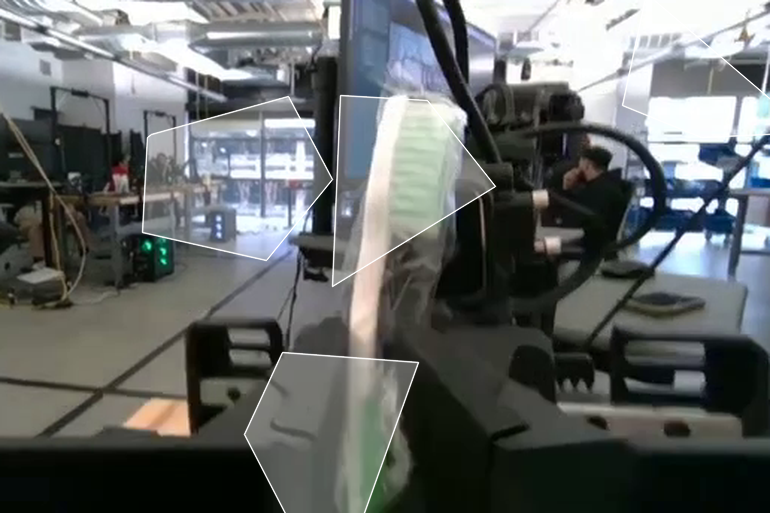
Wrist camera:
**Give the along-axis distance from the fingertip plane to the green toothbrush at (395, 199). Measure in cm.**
About 1.0 cm.

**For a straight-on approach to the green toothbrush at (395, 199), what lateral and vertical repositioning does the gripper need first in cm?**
Roughly 0.7 cm to the right and 2.9 cm up.

